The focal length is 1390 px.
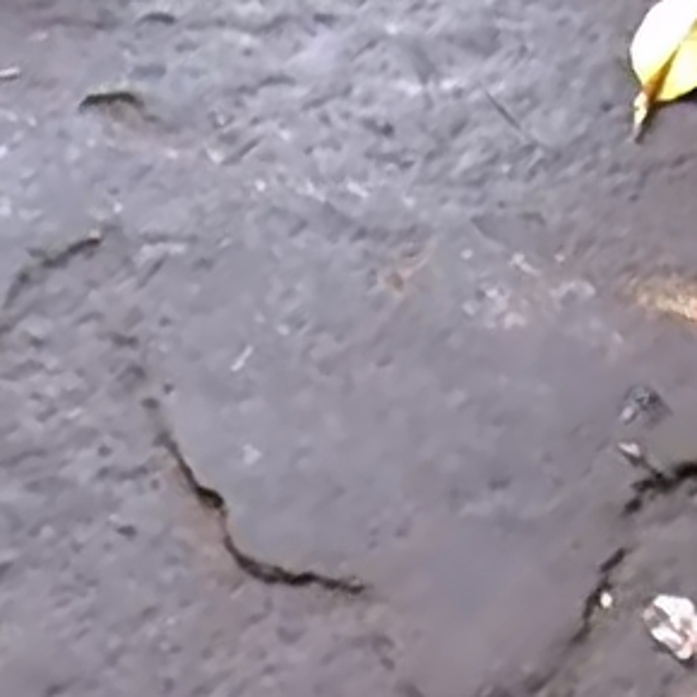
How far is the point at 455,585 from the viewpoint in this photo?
26.86 inches

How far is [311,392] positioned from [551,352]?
132 mm

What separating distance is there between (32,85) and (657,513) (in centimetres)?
45.3

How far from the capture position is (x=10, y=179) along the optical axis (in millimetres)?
813

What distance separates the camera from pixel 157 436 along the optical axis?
0.72 metres

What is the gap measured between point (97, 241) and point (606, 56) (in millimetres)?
353

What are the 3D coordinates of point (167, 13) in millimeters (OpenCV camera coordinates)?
(-121, -225, 914)

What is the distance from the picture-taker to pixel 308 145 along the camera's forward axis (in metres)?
0.84

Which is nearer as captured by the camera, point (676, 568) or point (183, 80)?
point (676, 568)

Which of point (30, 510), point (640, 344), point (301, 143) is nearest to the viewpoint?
point (30, 510)

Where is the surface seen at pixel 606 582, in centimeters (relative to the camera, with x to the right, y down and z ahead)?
(12.3, 11.2, 69.1)

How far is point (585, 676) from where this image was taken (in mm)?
663

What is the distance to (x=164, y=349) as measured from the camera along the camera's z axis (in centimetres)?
75.1

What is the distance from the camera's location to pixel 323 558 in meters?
0.69

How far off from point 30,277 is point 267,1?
10.89 inches

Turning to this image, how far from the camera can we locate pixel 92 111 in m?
0.85

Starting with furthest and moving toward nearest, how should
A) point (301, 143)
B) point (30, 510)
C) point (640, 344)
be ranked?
point (301, 143), point (640, 344), point (30, 510)

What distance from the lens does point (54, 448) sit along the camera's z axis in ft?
2.35

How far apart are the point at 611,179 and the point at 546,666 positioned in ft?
1.02

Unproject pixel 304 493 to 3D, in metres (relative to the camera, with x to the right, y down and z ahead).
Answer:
(-0.023, 0.073, 0.706)

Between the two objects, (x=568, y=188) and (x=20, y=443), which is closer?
(x=20, y=443)

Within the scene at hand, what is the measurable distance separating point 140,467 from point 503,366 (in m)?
0.20

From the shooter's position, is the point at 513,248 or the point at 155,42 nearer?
the point at 513,248
